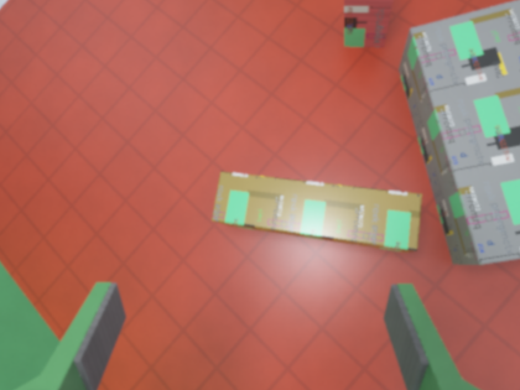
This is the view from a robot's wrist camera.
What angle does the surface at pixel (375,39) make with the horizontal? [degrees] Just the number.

90

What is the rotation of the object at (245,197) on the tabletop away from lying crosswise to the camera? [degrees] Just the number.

9

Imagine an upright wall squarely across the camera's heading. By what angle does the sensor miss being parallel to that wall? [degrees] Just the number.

74

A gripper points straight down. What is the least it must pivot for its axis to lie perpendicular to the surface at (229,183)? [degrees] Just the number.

0

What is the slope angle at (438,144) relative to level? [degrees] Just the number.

89

